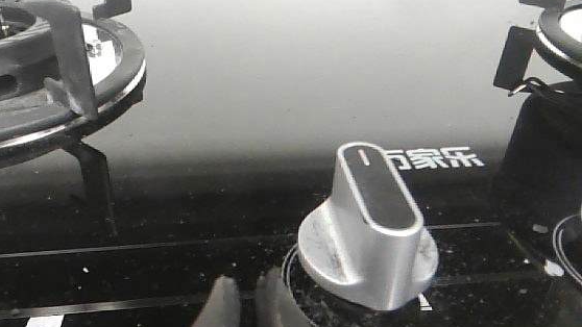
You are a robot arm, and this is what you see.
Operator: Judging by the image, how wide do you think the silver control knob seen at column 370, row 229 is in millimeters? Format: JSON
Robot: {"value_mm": 40}
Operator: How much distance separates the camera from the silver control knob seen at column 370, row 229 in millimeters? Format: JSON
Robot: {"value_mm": 139}
